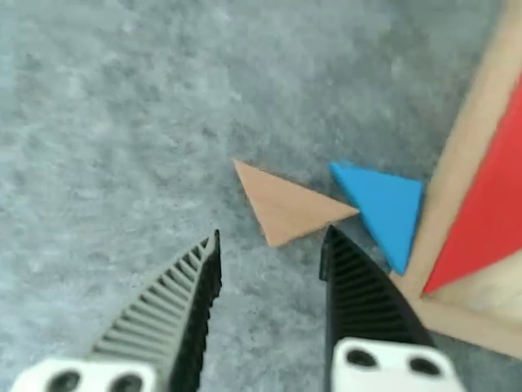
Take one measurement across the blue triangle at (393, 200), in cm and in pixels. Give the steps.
True size ≈ 2.4 cm
Opposite edges: (362, 221), (422, 183)
Apparent size = √((422 - 362)² + (221 - 183)²) = 71 px
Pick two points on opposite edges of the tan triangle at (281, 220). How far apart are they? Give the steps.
True size ≈ 2.4 cm
Opposite edges: (271, 246), (296, 184)
Apparent size = √((296 - 271)² + (246 - 184)²) = 67 px
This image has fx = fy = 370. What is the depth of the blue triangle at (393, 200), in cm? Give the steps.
Depth = focal length · true size / apparent size = 370 · 2.4 / 71 = 12.5 cm
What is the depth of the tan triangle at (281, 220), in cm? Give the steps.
Depth = focal length · true size / apparent size = 370 · 2.4 / 67 = 13.3 cm
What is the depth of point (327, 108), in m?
0.133
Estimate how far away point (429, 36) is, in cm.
12.9
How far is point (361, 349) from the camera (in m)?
0.076
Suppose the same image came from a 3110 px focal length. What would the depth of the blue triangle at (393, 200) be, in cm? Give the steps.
Depth = focal length · true size / apparent size = 3110 · 2.4 / 71 = 105.1 cm
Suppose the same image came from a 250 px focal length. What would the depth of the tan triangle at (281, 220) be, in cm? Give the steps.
Depth = focal length · true size / apparent size = 250 · 2.4 / 67 = 9.0 cm
